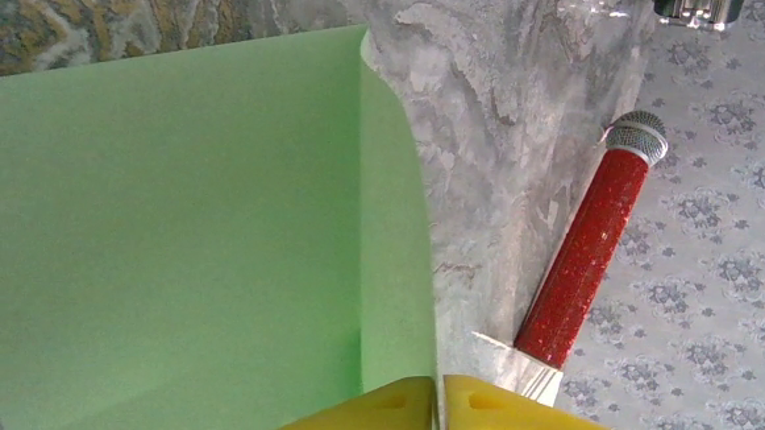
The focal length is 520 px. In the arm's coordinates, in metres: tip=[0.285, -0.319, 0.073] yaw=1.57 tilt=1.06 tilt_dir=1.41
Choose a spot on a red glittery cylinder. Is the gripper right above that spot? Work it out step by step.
Red glittery cylinder: at (548, 333)
Where the gripper would land: (217, 295)
Error right in the picture: about 0.231 m
Error up in the picture: about -0.215 m
Picture right, in the arm's axes = (cos(yaw), sin(yaw)) = (cos(1.57), sin(1.57)) = (0.001, 1.000)
Picture up, in the arm's axes = (-sin(yaw), cos(yaw)) = (-1.000, 0.001)
Move = error right * picture right + error up * picture up = 0.231 * (0.001, 1.000) + (-0.215) * (-1.000, 0.001) = (0.215, 0.231) m
Target = tip + move = (0.285, -0.319) + (0.215, 0.231) = (0.500, -0.088) m
Distance to move = sqrt(0.215^2 + 0.231^2) = 0.316 m
Lined up (within 0.02 m)? 0.316 >= 0.02, so no
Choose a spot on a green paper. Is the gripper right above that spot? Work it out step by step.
Green paper: at (191, 244)
Where the gripper would land: (217, 295)
Error right in the picture: about -0.003 m
Error up in the picture: about 0.016 m
Picture right, in the arm's axes = (cos(yaw), sin(yaw)) = (cos(1.57), sin(1.57)) = (0.001, 1.000)
Picture up, in the arm's axes = (-sin(yaw), cos(yaw)) = (-1.000, 0.001)
Move = error right * picture right + error up * picture up = -0.003 * (0.001, 1.000) + 0.016 * (-1.000, 0.001) = (-0.016, -0.003) m
Target = tip + move = (0.285, -0.319) + (-0.016, -0.003) = (0.269, -0.322) m
Distance to move = sqrt((-0.016)^2 + (-0.003)^2) = 0.016 m
Lined up (within 0.02 m)? 0.016 < 0.02, so yes
